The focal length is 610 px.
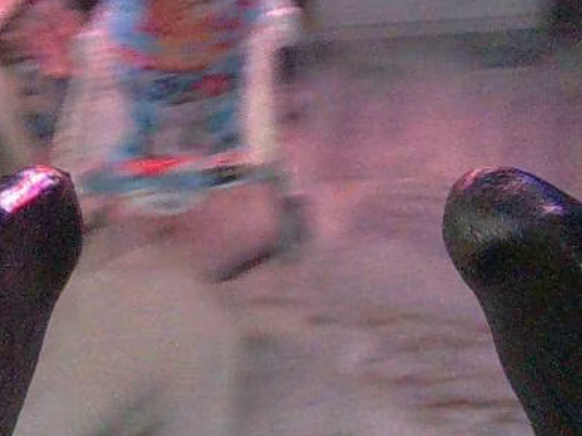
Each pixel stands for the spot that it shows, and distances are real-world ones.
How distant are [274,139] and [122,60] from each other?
0.360 meters

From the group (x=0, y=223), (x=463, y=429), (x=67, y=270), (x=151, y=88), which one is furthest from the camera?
(x=151, y=88)

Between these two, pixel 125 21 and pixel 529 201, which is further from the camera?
pixel 125 21

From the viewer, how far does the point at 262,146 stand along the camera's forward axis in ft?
3.060

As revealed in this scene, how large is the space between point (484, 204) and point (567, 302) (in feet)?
0.080

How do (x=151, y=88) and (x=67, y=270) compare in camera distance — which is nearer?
(x=67, y=270)

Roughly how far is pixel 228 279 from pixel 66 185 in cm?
94.7

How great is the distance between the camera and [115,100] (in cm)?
104.8

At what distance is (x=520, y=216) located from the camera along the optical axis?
0.295 feet

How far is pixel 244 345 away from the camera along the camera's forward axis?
95.2 centimetres

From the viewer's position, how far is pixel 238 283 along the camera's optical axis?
40.42 inches

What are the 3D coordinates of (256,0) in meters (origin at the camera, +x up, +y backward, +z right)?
(0.410, -1.114, -0.065)

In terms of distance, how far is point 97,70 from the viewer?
105.1 cm

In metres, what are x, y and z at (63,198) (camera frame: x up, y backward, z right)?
(0.003, -0.095, -0.037)

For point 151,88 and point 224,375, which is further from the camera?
point 151,88

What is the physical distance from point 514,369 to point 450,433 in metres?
0.855

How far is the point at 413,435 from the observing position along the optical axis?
34.66 inches

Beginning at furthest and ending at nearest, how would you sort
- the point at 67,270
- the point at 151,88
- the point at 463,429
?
the point at 151,88 > the point at 463,429 > the point at 67,270

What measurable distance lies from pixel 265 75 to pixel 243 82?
6.5 centimetres

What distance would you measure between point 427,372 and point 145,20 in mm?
808

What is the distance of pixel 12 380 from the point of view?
77mm

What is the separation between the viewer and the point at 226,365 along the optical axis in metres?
0.934

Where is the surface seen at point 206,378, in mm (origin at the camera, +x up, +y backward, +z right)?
(-240, -922, -129)
